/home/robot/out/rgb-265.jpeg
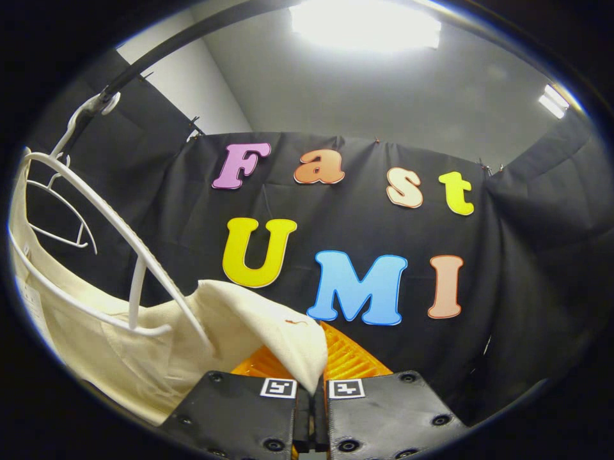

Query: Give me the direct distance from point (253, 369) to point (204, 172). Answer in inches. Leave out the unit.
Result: 43.2
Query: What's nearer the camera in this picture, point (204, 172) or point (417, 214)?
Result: point (417, 214)
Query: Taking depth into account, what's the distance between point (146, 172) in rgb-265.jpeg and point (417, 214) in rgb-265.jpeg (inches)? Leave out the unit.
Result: 56.9
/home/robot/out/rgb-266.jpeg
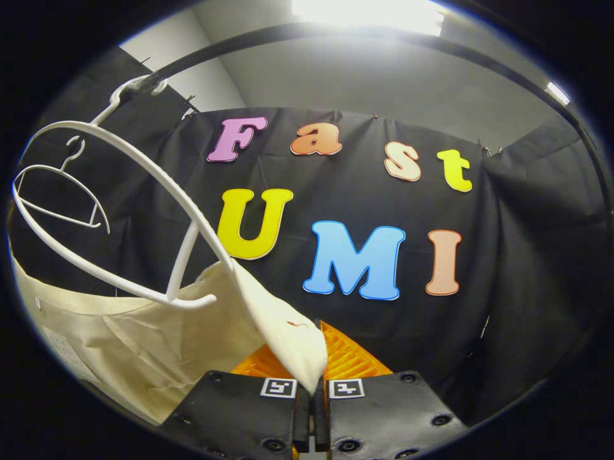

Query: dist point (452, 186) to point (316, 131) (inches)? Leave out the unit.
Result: 26.7
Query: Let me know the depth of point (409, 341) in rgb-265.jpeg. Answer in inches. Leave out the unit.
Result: 22.0
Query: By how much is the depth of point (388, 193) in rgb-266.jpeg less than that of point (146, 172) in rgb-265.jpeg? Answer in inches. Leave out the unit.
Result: 5.9
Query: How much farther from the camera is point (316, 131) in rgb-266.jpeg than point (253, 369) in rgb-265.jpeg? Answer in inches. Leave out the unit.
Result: 30.1
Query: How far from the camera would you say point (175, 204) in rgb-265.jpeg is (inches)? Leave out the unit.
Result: 34.3
